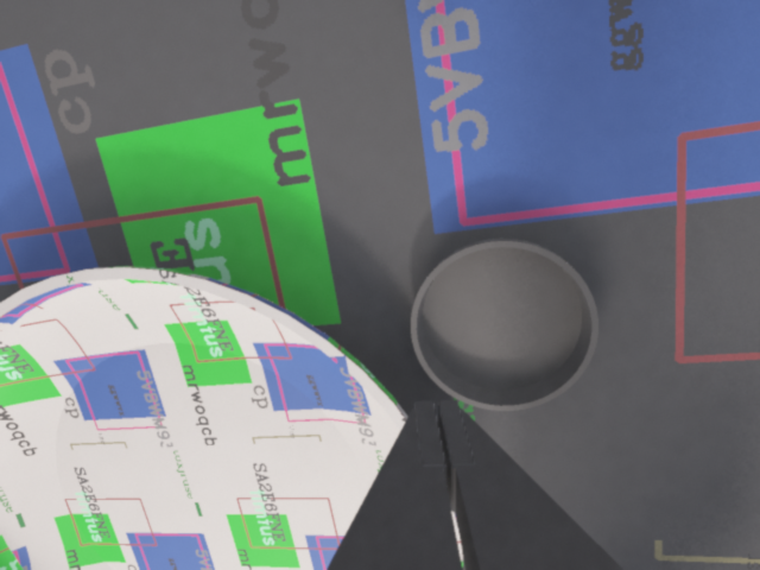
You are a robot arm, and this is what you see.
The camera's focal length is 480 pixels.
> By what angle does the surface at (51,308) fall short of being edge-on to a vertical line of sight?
50°.
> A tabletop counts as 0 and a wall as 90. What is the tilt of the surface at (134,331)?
17°.
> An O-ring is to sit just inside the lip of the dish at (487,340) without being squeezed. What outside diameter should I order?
0.06 m.
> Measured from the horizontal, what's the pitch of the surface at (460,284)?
0°.
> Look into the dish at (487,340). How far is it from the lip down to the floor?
0.01 m.
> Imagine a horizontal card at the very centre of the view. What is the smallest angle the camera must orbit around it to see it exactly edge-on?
70°.
